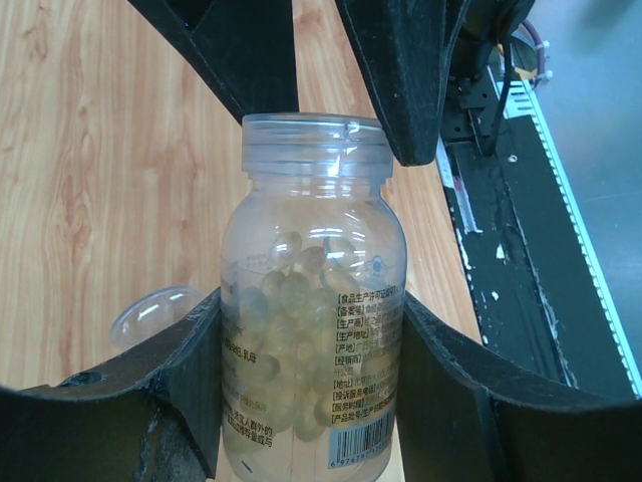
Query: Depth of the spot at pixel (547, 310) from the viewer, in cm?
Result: Approx. 39.6 centimeters
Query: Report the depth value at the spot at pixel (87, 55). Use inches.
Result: Approx. 19.5 inches
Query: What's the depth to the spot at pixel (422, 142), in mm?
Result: Approx. 104 millimeters
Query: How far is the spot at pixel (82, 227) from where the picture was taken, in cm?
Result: Approx. 41.7 centimeters
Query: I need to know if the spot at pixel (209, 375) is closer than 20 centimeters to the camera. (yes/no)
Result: Yes
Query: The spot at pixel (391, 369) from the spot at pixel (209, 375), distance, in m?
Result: Approx. 0.045 meters
